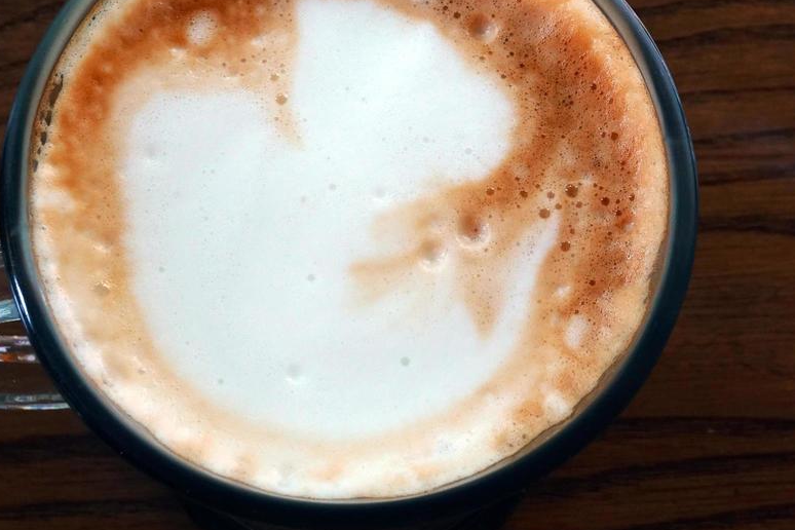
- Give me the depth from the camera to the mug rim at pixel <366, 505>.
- 22.5 centimeters
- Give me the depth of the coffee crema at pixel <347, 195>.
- 24.0 centimeters
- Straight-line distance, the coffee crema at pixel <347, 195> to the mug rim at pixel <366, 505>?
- 4.0 centimeters
